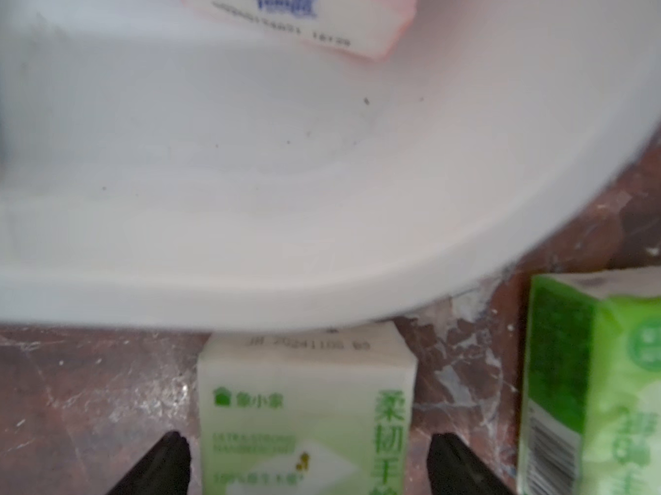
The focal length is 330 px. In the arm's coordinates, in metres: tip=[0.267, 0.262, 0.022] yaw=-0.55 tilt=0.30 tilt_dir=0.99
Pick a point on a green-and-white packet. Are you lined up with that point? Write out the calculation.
Green-and-white packet: pixel (296, 414)
Going straight down, the gripper lands at: (309, 444)
Error right in the image ≈ -0.004 m
Error up in the image ≈ 0.018 m
Image right, in the arm's axes = (cos(yaw), sin(yaw)) = (cos(-0.55), sin(-0.55)) = (0.853, -0.523)
Image up, in the arm's axes = (-sin(yaw), cos(yaw)) = (0.523, 0.853)
Move = error right × image right + error up × image up = -0.004 × (0.853, -0.523) + 0.018 × (0.523, 0.853) = (0.006, 0.017) m
Target = tip + move = (0.267, 0.262) + (0.006, 0.017) = (0.273, 0.279) m
Length of the move = √(0.006² + 0.017²) = 0.018 m
Lined up (within 0.02 m)? 0.018 < 0.02, so yes
